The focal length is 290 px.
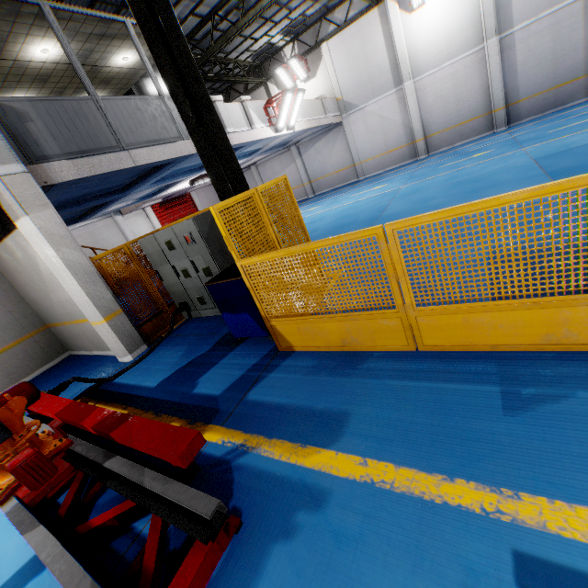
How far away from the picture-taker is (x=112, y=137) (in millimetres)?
6973

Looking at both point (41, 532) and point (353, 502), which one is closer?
point (353, 502)

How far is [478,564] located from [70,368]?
9.03m

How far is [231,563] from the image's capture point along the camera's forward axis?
2111 mm

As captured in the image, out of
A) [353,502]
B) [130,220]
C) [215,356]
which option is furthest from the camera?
[130,220]

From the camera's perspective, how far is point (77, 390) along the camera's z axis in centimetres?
608

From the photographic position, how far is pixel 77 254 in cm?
580

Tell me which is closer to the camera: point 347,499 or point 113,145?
point 347,499

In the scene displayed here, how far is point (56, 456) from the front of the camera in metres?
3.47

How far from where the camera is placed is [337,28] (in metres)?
16.7

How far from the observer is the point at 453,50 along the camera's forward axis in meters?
15.0

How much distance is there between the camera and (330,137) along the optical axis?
20.0 meters

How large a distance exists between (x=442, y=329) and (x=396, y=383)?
74 centimetres

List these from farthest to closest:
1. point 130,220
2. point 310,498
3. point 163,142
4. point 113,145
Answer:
point 130,220, point 163,142, point 113,145, point 310,498

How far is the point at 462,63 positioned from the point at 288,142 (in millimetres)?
10018

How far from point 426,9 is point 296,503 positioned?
2118cm

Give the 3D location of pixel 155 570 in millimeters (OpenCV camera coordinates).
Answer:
(-999, 1996, 2125)

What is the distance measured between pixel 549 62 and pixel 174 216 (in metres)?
22.8

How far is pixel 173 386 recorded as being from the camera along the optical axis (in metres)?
4.72

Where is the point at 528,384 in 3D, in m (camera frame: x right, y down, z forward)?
(1.96, 0.76, 2.46)

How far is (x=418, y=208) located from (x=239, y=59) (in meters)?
16.3

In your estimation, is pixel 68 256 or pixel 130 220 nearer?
pixel 68 256

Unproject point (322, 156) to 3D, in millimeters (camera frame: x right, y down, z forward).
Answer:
(1988, -9745, 20859)
